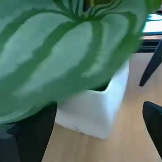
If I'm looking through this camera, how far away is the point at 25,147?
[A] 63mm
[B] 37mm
A
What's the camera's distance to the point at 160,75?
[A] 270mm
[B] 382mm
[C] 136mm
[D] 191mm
D
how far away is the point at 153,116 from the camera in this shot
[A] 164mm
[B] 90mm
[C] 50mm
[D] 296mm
B
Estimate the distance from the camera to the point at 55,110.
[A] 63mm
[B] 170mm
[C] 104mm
C
